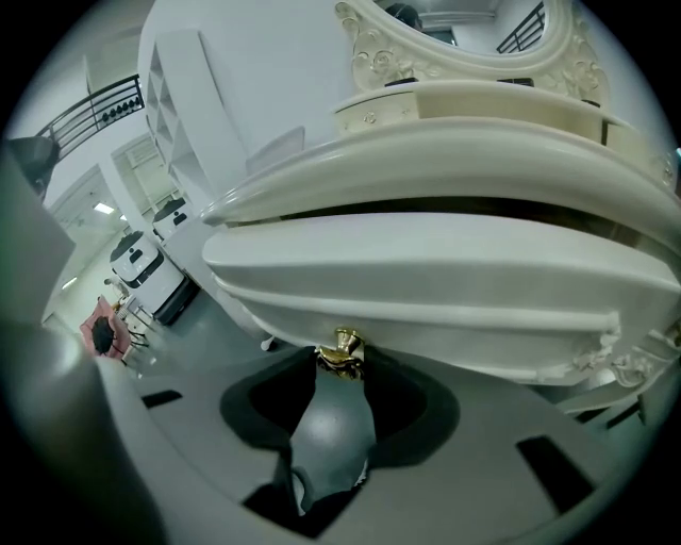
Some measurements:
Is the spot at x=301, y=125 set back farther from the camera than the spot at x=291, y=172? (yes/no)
yes
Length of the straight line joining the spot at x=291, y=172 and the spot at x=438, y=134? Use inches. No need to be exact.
About 3 inches.
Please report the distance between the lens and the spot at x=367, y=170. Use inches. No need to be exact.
Approximately 2 inches.
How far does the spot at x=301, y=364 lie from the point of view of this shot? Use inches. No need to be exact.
It's 3 inches away.
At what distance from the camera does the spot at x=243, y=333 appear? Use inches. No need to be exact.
That's 39 inches.
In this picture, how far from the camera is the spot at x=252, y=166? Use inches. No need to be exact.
26 inches from the camera.
